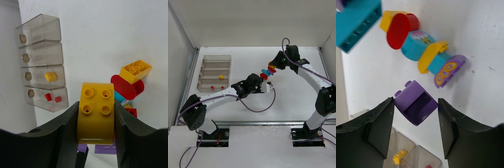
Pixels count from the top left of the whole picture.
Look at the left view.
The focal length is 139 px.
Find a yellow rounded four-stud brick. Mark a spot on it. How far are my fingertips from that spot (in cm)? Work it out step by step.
Where the fingertips would meet: at (97, 102), depth ≈ 14.9 cm
Yellow rounded four-stud brick: at (96, 113), depth ≈ 12.0 cm
Forward = object depth - fingertip depth = 12.0 - 14.9 = -2.9 cm
Right of the fingertips ≈ 0.0 cm
Down from the fingertips ≈ 0.6 cm
Distance = √(forward² + right² + down²) = √((-2.9)² + 0.0² + 0.6²) = 3.0 cm
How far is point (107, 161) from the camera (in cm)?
41.9
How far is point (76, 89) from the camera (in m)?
0.458
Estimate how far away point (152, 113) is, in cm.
29.9
